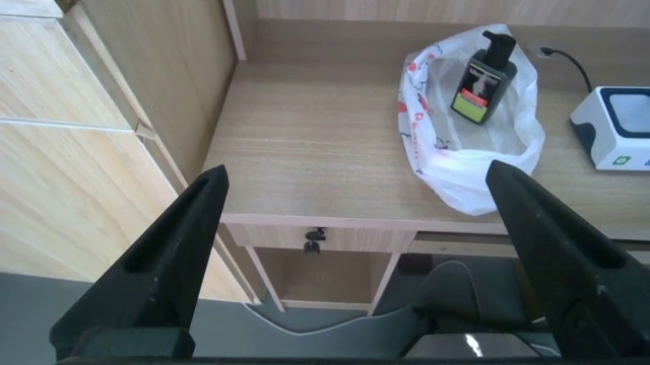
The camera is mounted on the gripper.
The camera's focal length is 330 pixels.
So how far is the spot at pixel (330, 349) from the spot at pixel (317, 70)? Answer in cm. 80.0 cm.
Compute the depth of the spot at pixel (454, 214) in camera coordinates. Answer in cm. 45.0 cm.
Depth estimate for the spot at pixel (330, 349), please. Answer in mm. 1013 mm.
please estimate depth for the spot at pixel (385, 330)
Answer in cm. 104.2 cm.
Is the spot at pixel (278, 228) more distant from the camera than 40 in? No.
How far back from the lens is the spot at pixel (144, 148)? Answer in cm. 41.5 cm.
